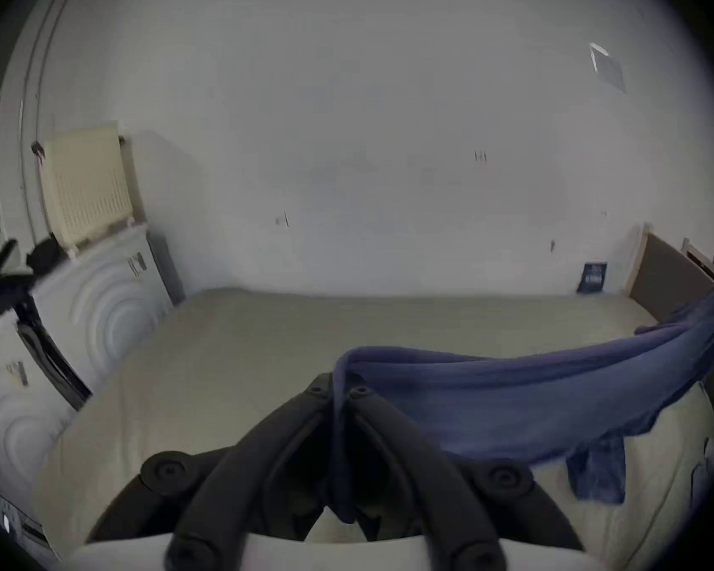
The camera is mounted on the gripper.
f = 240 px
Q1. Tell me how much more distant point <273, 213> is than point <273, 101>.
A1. 19.2 centimeters.

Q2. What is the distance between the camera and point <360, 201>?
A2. 71.0 centimeters.

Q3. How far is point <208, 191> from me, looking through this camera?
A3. 73.6 centimeters.

